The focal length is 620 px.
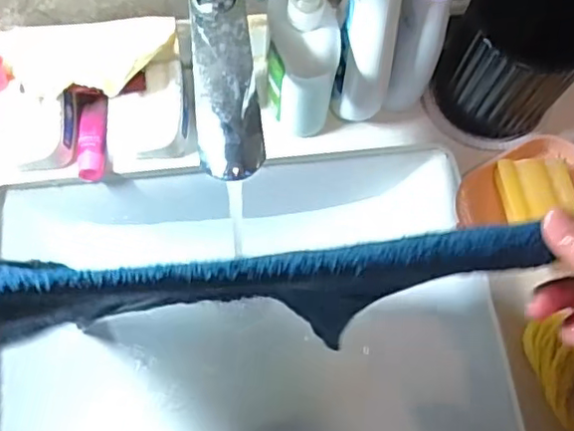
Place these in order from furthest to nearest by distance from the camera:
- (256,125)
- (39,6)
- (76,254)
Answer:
1. (76,254)
2. (39,6)
3. (256,125)

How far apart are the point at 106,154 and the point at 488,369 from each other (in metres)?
0.410

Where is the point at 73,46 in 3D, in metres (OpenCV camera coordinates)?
(-0.197, -0.156, 0.570)

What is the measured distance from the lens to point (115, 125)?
584 mm

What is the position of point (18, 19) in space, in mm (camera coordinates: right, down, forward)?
(-248, -181, 570)

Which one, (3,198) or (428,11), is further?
(3,198)

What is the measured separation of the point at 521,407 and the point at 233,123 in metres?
0.355

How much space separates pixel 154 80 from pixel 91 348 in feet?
0.906

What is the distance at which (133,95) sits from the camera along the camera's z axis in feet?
1.908

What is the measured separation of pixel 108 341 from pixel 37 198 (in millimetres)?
163

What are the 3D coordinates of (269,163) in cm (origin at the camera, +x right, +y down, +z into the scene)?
(-1.8, -5.1, 60.9)

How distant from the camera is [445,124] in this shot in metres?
0.626

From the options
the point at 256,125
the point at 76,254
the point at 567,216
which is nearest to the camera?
the point at 567,216

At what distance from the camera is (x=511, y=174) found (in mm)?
596

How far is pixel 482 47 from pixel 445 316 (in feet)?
0.842

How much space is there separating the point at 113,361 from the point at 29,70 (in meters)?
0.299

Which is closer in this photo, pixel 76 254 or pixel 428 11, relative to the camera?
pixel 428 11

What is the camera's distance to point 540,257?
0.341 meters

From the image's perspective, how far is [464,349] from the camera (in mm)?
597

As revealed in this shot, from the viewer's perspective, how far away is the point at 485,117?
583 mm

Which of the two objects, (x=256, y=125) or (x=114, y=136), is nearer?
(x=256, y=125)

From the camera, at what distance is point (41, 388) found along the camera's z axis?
23.39 inches

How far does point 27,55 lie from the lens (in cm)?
57.7
